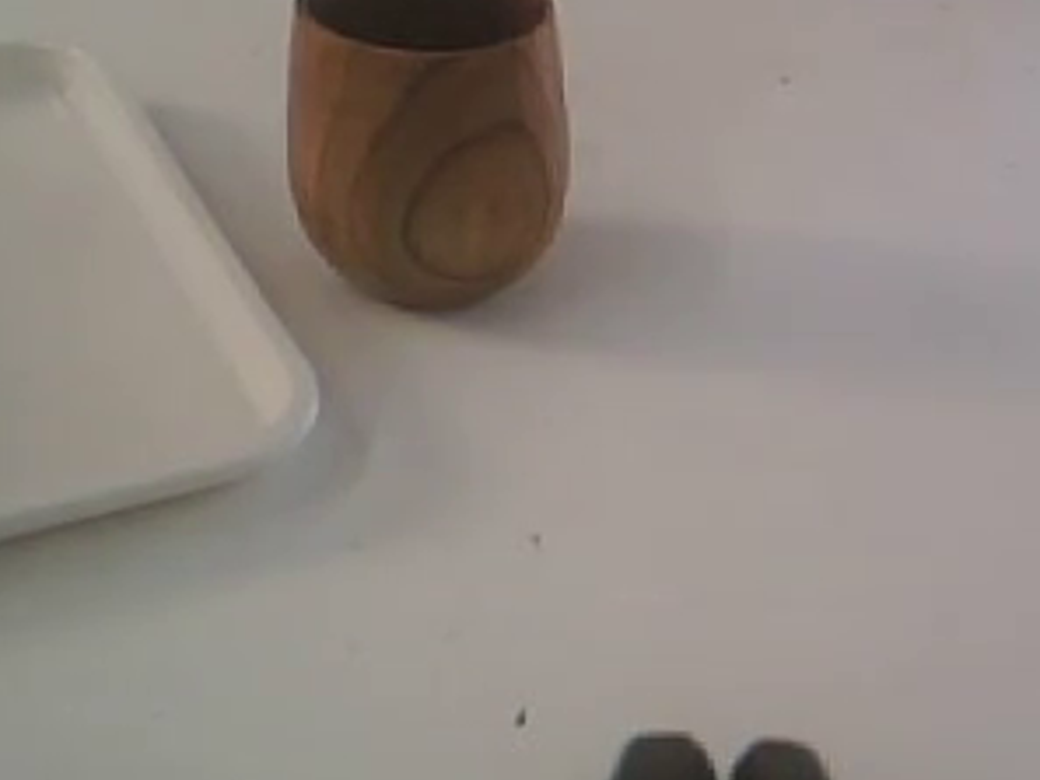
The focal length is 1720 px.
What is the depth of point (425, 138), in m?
0.464
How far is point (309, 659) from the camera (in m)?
0.370
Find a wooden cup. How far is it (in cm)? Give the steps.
Position in the image: (425, 124)
Edges: (288, 134), (569, 134)
Span in pixels = 569 - 288 = 281 px
True span ≈ 7.8 cm
Depth = focal length * true span / span in pixels = 1720 * 7.8 / 281 = 47.7 cm
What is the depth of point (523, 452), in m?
0.439
